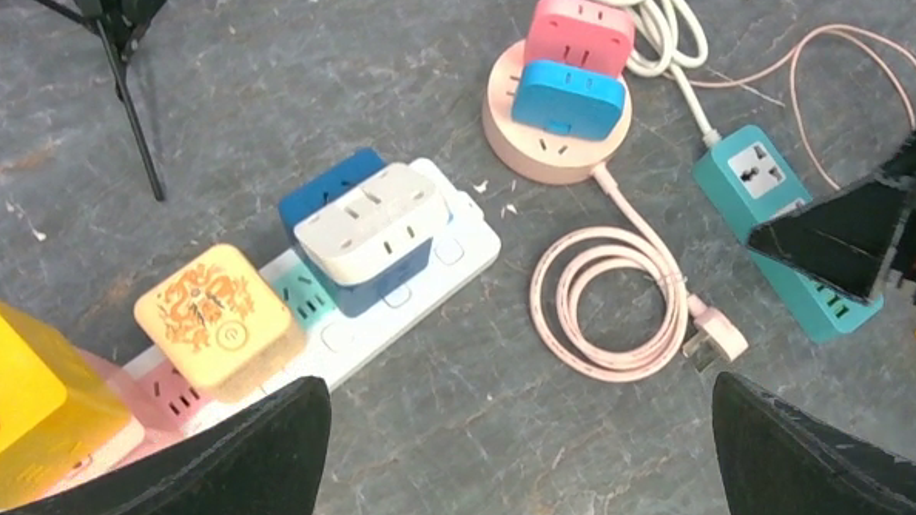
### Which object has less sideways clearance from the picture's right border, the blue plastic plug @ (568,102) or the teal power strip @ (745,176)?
the teal power strip

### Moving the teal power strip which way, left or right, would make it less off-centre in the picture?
left

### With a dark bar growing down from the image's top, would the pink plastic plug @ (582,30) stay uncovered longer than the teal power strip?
no

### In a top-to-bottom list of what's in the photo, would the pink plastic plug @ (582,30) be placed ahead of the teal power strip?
yes

